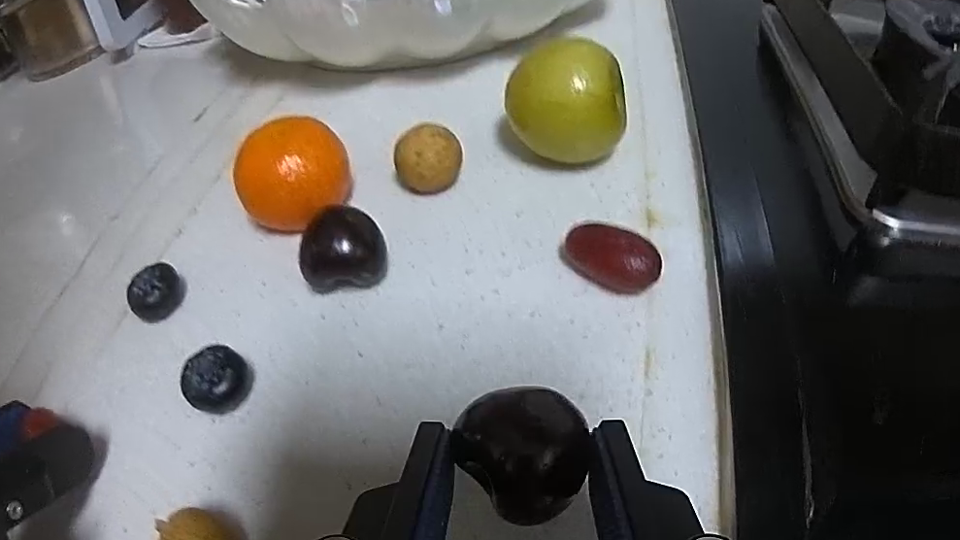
Query: Perspective aside, which is smaller, the yellow-green fruit at (562, 88) or the red fruit at (616, 259)?
Result: red fruit
Query: Looking at the picture, is the red fruit at (616, 259) down or up from the yellow-green fruit at (562, 88)? Just say which.
Result: down
Query: in the frame, does the small orange fruit at (293, 163) sit left or right of the red fruit at (616, 259)?
Result: left
Query: Tell me if the yellow-green fruit at (562, 88) is up or down from the dark cherry at (342, 242) in this photo.
Result: up
Query: If the yellow-green fruit at (562, 88) stays put, which way does the small orange fruit at (293, 163) go to reach it, right or left?
Result: right
Query: In the photo, does the red fruit at (616, 259) lie right or left of the dark cherry at (342, 242)?
Result: right
